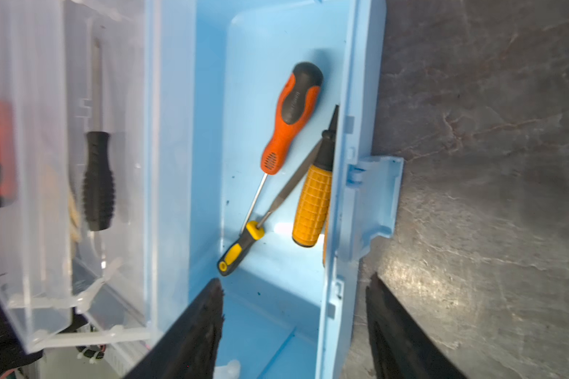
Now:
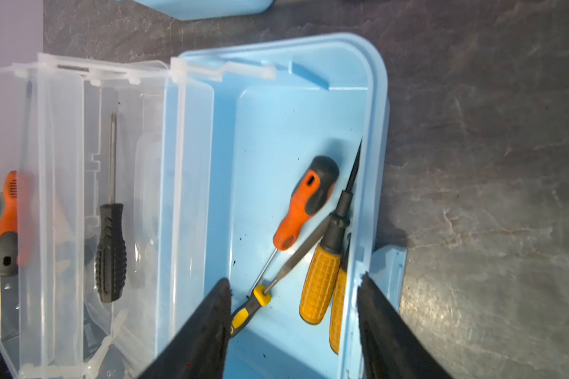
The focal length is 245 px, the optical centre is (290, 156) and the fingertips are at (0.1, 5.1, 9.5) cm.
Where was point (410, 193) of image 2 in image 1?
[407, 101]
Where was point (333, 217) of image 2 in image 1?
[325, 133]
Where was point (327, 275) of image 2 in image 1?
[320, 193]
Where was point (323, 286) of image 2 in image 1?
[316, 205]
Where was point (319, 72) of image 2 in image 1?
out of view
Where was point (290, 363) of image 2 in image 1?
[284, 297]
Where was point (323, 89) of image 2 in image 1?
[316, 0]
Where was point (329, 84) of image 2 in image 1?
out of view
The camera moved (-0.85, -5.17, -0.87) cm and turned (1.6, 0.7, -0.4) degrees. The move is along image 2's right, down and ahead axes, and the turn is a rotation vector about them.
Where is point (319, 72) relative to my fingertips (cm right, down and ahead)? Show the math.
Same point in image 1: out of view, so can't triangulate
Depth: about 16.1 cm
Right of the camera: about 1.9 cm
Down from the camera: about -5.1 cm
Offset = (right, down, depth) - fingertips = (1.9, -5.1, 16.1) - (0.1, 5.1, 9.5) = (1.8, -10.2, 6.6) cm
Between the fingers? no
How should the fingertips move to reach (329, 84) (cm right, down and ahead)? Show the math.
Same point in image 1: out of view, so can't triangulate
Depth: about 18.6 cm
Right of the camera: about 2.9 cm
Down from the camera: about -5.1 cm
Offset = (right, down, depth) - fingertips = (2.9, -5.1, 18.6) - (0.1, 5.1, 9.5) = (2.8, -10.2, 9.1) cm
Between the fingers? no
